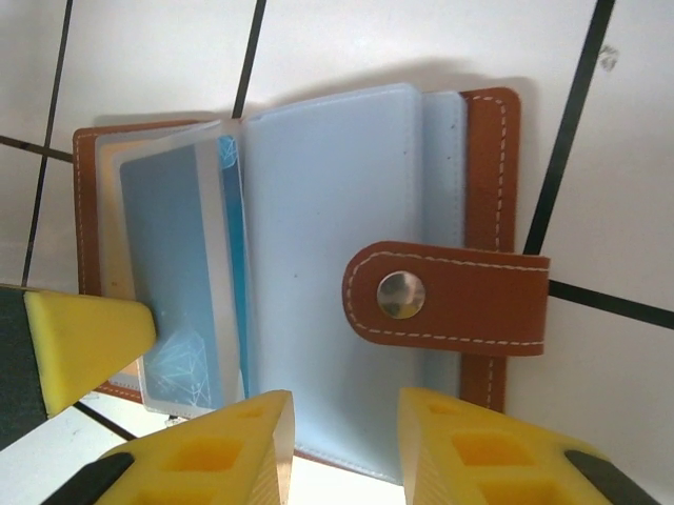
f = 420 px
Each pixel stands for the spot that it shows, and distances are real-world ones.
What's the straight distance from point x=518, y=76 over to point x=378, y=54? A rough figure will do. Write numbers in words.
four centimetres
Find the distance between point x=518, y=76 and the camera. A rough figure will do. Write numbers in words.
ten centimetres
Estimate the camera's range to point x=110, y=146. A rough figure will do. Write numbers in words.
fifteen centimetres
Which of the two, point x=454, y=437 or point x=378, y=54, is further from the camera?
point x=378, y=54
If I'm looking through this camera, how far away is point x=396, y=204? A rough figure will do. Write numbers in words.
ten centimetres
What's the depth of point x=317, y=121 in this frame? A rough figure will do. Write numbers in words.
eleven centimetres
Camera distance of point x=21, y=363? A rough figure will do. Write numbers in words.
eleven centimetres
